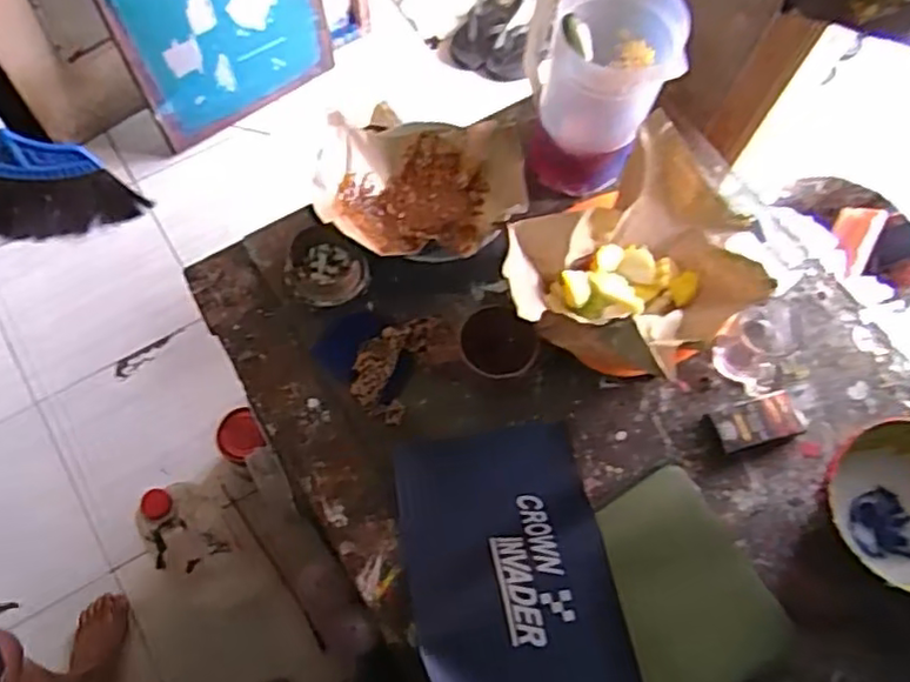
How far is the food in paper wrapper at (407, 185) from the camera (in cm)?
85.9
